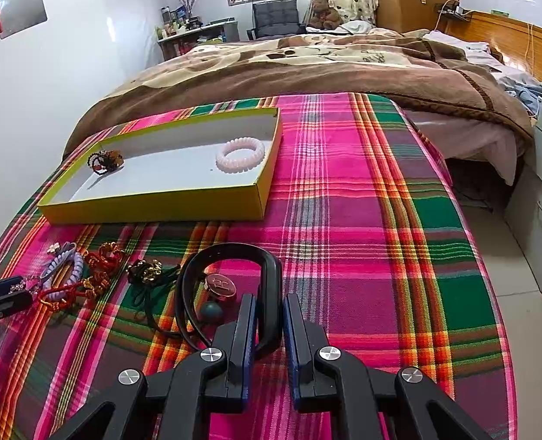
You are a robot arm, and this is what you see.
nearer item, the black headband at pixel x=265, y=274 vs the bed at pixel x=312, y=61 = the black headband
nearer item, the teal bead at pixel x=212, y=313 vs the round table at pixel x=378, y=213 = the teal bead
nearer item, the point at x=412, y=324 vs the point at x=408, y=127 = the point at x=412, y=324
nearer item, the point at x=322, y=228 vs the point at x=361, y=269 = the point at x=361, y=269
